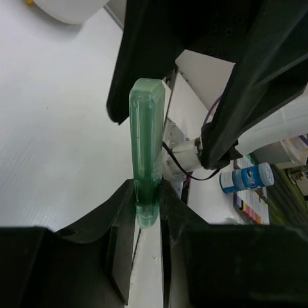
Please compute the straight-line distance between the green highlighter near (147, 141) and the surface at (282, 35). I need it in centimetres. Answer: It comes to 6.7 centimetres.
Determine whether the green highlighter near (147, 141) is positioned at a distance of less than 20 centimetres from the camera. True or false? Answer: True
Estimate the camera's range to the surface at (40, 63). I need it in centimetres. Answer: 38.3 centimetres or so.
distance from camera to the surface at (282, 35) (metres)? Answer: Estimated at 0.091 metres.
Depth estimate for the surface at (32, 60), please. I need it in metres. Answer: It's about 0.373 metres away.
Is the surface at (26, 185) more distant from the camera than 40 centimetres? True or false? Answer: False
